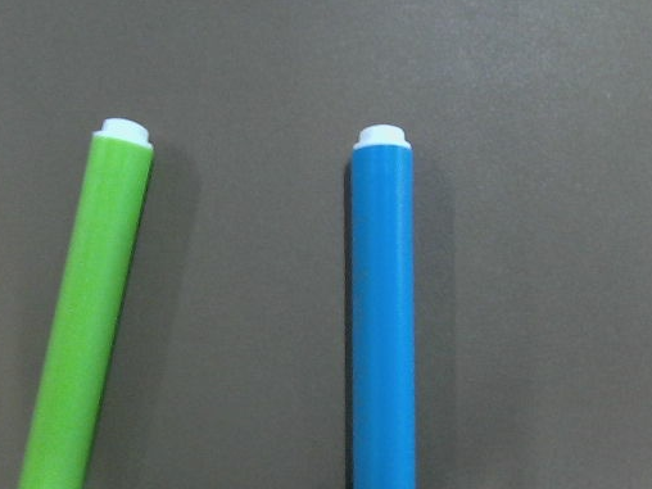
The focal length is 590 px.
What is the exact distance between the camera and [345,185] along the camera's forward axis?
162 millimetres

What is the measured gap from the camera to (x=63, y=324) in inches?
5.89

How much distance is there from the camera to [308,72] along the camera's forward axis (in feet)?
0.539

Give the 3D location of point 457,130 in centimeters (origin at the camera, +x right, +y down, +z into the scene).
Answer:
(3.6, -3.2, 16.2)

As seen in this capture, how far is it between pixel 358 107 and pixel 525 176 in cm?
5.0

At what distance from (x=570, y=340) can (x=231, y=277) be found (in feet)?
0.303

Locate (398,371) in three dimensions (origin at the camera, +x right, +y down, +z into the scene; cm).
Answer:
(1.8, 3.1, 14.7)

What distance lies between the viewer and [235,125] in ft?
0.538

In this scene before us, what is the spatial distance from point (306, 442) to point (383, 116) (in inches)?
3.56

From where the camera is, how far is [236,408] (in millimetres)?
160

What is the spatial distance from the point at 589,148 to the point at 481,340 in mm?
60

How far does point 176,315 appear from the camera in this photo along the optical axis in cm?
16.2

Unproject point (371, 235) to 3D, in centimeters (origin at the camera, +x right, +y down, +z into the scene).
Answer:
(1.1, -0.2, 14.9)

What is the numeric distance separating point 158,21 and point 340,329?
10.1 cm

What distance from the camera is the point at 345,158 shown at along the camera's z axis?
16.2 cm

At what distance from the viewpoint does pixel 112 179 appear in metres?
0.151

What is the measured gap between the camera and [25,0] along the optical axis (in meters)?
0.168

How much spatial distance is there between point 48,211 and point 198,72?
0.186 feet
